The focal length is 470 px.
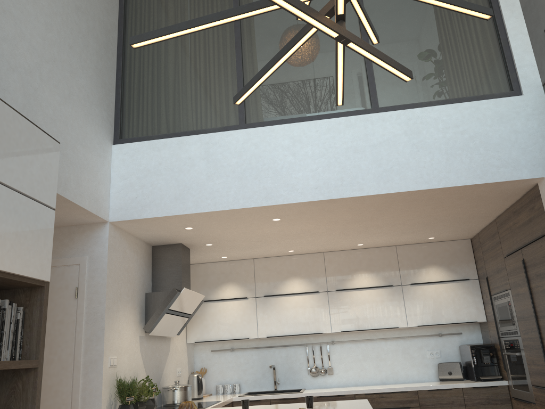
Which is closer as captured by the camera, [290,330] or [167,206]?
[167,206]

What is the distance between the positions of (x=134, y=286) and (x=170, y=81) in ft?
6.20

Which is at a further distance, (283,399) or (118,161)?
(283,399)

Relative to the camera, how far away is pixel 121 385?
3646 millimetres

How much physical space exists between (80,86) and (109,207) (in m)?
0.99

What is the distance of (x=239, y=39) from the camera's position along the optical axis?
4311 mm

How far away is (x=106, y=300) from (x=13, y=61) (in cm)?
186

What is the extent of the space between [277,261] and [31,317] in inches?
142

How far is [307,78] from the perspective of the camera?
4.13 metres

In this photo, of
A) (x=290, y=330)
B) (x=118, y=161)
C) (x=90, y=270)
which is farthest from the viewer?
(x=290, y=330)

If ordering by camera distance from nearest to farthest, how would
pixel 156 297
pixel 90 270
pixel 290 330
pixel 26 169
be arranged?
1. pixel 26 169
2. pixel 90 270
3. pixel 156 297
4. pixel 290 330

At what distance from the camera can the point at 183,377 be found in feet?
17.7

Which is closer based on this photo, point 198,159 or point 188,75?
point 198,159

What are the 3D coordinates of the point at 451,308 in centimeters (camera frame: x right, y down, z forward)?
(203, 118, 534)

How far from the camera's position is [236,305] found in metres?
5.67

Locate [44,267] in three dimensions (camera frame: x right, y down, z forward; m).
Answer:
(-1.16, 0.32, 2.40)

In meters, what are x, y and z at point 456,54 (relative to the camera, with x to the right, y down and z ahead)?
(1.56, -1.27, 4.01)

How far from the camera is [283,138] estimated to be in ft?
12.9

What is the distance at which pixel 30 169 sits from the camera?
2.36m

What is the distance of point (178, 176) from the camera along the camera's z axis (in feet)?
13.0

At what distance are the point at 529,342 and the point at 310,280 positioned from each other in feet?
7.76

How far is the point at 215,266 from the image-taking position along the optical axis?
19.2 ft

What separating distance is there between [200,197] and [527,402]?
349cm
